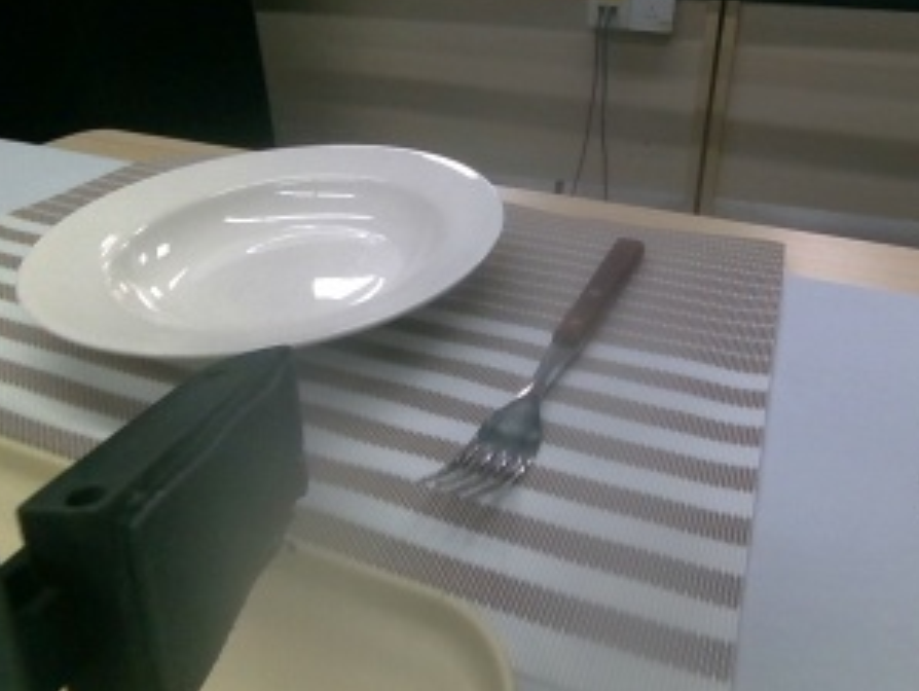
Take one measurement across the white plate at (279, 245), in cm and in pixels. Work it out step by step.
True size ≈ 20.2 cm
Edges: (20, 283), (500, 217)
Size in the image = √((500 - 20)² + (283 - 217)²) = 485 px
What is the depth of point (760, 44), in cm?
130.1
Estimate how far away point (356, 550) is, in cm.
20.4
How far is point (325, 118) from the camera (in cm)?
163.7
